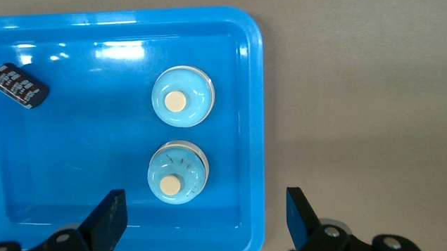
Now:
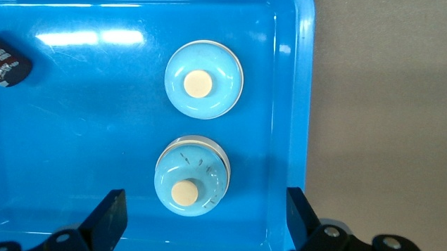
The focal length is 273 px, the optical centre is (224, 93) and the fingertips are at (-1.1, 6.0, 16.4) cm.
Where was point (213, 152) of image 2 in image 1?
[192, 152]
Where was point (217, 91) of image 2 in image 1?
[191, 105]
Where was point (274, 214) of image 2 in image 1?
[245, 200]
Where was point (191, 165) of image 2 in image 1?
[175, 164]
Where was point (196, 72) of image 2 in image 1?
[173, 92]
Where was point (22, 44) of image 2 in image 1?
[41, 75]
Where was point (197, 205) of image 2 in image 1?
[180, 195]
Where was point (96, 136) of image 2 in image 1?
[102, 143]
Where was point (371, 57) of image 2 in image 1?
[314, 72]
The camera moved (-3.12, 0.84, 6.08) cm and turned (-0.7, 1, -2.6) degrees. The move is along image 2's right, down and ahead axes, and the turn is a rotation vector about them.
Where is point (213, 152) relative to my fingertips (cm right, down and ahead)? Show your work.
In image 1: (192, 152)
Lens distortion: small
Corrected for the turn = (192, 152) rotated by (0.7, -1, 2.6) degrees = (185, 147)
Parallax in x = 185 - 213 = -28 px
Pixels from centre = 185 - 224 = -39 px
Depth = (focal length × move right - pixels from centre × move ahead) / parallax = (273 × (-3.12) - (-39) × 6.08) / (-28) = (-851.76 - (-237.12)) / (-28) = -614.64 / (-28) = 22.0 cm
Right of the camera = (x - centre x) × depth / focal length = (213 - 224) × 22.0 / 273 = -0.9 cm
Down from the camera = (y - centre y) × depth / focal length = (152 - 93) × 22.0 / 273 = 4.8 cm
Offset = (right, down, depth) - fingertips = (-0.9, 4.8, 22.0) - (-1.1, 6.0, 16.4) = (0.2, -1.2, 5.6) cm
Would the fingertips close on that exact spot? no
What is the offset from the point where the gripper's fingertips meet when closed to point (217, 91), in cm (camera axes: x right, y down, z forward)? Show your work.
In image 1: (191, 105)
Lens distortion: small
Corrected for the turn = (191, 105) rotated by (0.7, -1, 2.6) degrees = (186, 100)
Parallax in x = 186 - 217 = -31 px
Pixels from centre = 186 - 224 = -38 px
Depth = (focal length × move right - pixels from centre × move ahead) / parallax = (273 × (-3.12) - (-38) × 6.08) / (-31) = (-851.76 - (-231.04)) / (-31) = -620.72 / (-31) = 20.0 cm
Right of the camera = (x - centre x) × depth / focal length = (217 - 224) × 20.0 / 273 = -0.5 cm
Down from the camera = (y - centre y) × depth / focal length = (91 - 93) × 20.0 / 273 = -0.1 cm
Offset = (right, down, depth) - fingertips = (-0.5, -0.1, 20.0) - (-1.1, 6.0, 16.4) = (0.6, -6.1, 3.6) cm
Would the fingertips close on that exact spot? no
